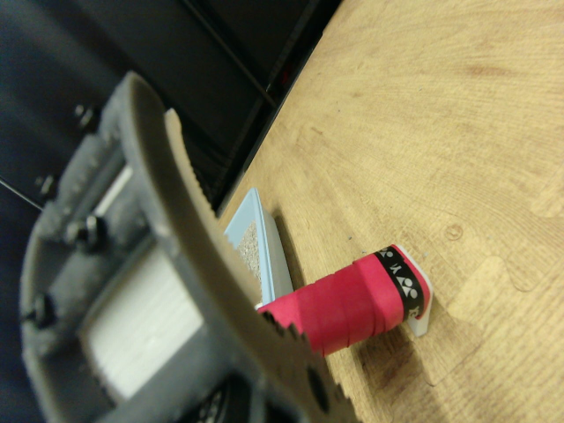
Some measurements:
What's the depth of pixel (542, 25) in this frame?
15.6 cm
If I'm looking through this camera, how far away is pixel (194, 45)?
66.3 cm
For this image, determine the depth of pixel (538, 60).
14.8 cm
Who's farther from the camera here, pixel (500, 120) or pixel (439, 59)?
pixel (439, 59)
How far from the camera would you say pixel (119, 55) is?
62.8 cm
